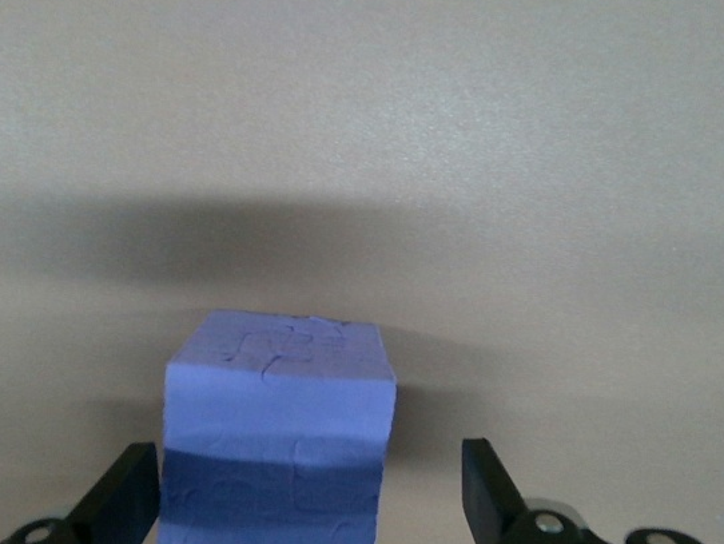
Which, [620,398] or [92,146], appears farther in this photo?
[620,398]

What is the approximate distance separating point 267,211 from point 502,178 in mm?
84

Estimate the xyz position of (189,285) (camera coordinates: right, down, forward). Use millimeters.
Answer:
(-63, 5, 186)

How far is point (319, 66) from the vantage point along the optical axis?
0.575ft

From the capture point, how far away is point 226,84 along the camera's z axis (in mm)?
175

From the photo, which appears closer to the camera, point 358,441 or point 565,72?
point 358,441

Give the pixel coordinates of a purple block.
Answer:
[275,420]

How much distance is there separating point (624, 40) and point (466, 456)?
149 millimetres

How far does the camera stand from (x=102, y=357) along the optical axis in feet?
0.620

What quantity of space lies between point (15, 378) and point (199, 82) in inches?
5.11

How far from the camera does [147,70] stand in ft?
0.568

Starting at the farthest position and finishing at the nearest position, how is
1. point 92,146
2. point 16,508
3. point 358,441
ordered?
point 16,508 → point 92,146 → point 358,441

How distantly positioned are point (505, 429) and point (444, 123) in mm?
117

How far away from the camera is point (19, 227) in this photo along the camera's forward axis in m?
0.180

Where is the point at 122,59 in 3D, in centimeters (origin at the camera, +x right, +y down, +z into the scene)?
(-8.2, -7.3, 17.2)

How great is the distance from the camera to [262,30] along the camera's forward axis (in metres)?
0.173

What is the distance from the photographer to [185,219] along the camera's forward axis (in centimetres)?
18.2

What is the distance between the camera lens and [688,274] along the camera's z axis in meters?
0.193
